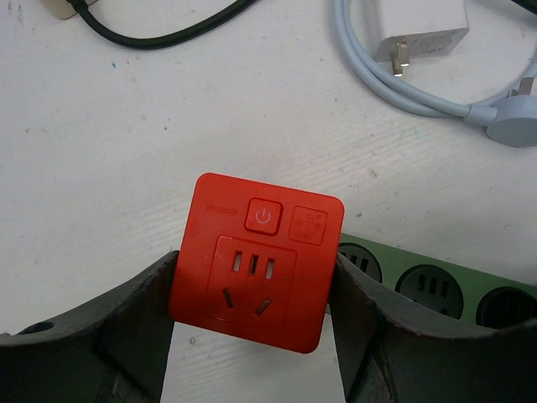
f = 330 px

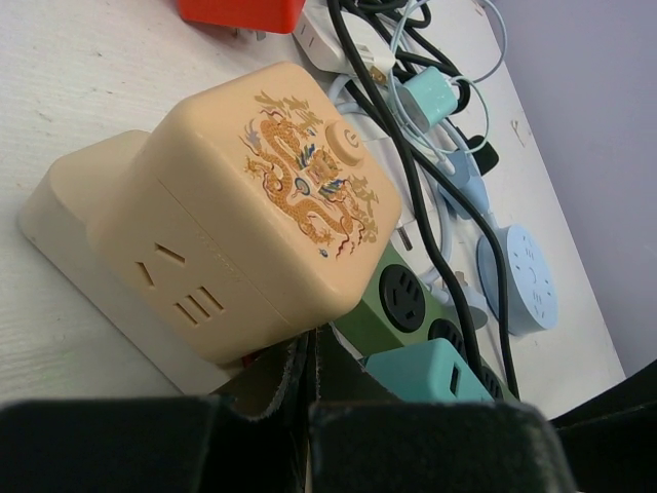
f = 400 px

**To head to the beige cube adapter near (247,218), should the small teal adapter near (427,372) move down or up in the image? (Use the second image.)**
Up.

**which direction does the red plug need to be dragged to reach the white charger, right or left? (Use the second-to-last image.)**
Right.

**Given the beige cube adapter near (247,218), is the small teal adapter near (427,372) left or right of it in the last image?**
Right.

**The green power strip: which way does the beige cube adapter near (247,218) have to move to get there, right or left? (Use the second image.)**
Right.

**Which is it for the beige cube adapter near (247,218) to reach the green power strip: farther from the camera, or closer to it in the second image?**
Farther.

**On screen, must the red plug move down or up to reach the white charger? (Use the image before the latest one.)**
Up.

